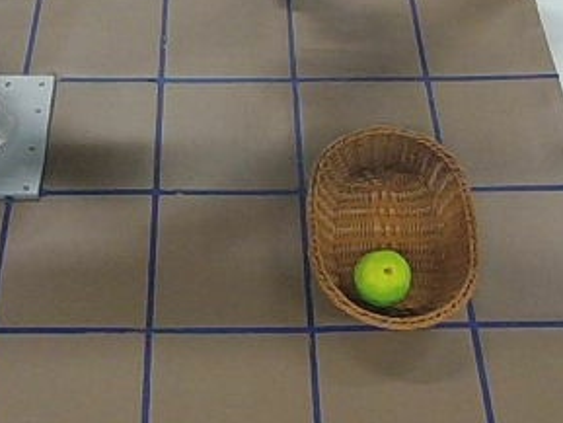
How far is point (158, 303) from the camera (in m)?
1.084
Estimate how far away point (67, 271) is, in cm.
111.2
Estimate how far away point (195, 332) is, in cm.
106.0
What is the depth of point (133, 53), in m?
1.335
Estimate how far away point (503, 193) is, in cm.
117.6
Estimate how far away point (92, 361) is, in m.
1.039
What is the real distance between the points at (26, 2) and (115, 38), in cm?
20.2
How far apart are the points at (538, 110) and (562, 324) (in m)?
0.405
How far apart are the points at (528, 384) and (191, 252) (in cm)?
52.6
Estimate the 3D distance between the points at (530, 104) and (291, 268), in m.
0.539
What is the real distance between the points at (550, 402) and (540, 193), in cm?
34.8
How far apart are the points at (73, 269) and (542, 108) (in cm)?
85.1
